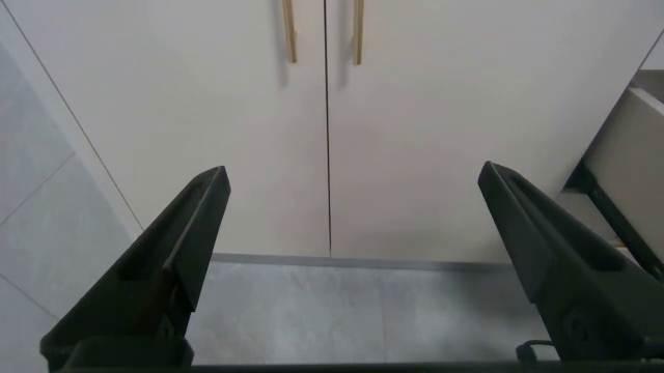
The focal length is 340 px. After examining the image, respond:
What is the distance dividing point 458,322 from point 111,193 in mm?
700

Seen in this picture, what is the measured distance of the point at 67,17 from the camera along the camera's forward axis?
0.38 m

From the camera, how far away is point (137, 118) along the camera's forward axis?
47.2 centimetres

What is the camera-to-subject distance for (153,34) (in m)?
0.39

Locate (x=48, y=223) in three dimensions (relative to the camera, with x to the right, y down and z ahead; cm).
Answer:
(-39.7, 4.4, 48.0)

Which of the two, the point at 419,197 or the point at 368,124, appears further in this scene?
the point at 419,197

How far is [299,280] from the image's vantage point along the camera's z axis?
29.99 inches

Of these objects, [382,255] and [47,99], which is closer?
[47,99]

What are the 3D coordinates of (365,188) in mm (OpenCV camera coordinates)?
(61, -7, 554)

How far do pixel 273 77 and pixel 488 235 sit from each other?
484 mm

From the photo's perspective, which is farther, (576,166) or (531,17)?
(576,166)

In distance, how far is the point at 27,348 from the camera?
1.519 ft

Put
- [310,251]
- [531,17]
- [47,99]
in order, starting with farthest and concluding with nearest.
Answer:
[310,251]
[47,99]
[531,17]

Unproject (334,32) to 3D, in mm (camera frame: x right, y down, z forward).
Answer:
(8, -183, 387)

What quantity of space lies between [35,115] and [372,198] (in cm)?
49.5

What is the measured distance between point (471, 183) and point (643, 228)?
8.59 inches

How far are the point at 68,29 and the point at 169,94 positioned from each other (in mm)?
123

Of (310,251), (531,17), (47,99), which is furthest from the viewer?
(310,251)

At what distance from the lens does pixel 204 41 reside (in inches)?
15.62

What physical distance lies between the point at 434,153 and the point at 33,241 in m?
0.57

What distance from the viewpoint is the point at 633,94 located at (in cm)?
42.9

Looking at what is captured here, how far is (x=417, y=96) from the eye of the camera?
442 mm

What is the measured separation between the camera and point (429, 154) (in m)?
0.51
